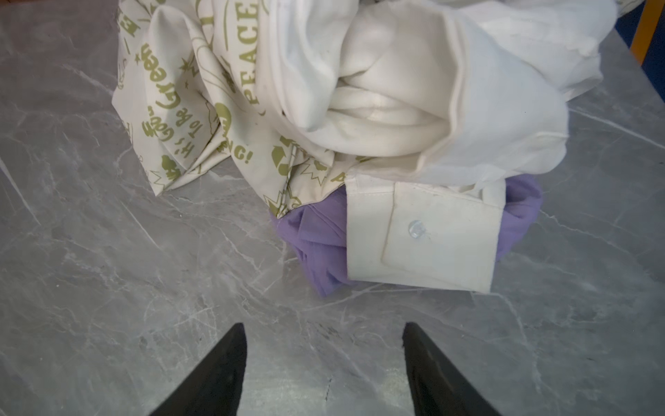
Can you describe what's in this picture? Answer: A pile of crumpled white, green-printed and purple fabric lies in front of two dark gripper fingers.
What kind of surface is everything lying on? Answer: It is a grey surface with pale, marble-like veins.
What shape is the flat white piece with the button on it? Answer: Roughly rectangular
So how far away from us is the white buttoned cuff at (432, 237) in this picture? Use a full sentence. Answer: The range from the camera to the white buttoned cuff at (432, 237) is 15.6cm.
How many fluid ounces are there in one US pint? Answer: 16 fluid ounces
